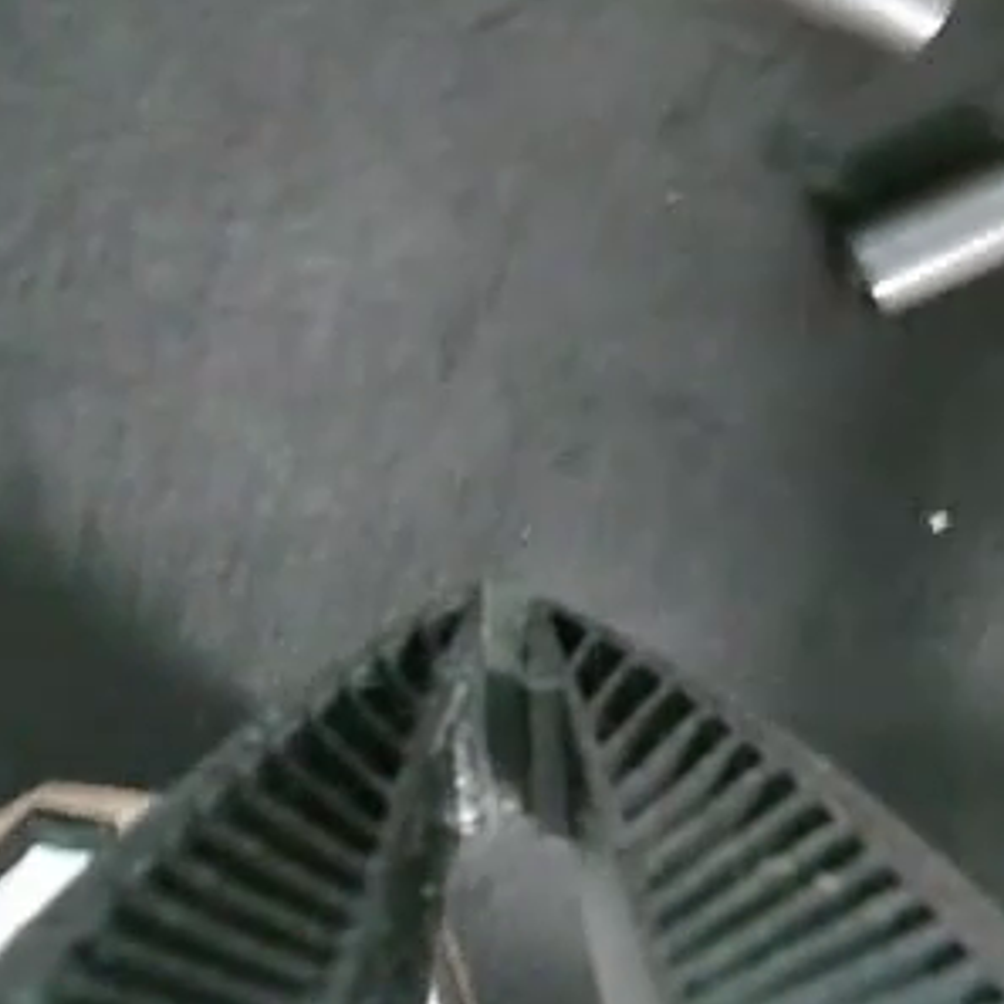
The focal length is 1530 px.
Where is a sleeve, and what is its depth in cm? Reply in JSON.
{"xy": [958, 221], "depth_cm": 24.8}
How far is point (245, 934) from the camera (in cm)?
9.0
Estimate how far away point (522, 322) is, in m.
0.254
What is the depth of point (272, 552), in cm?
26.3
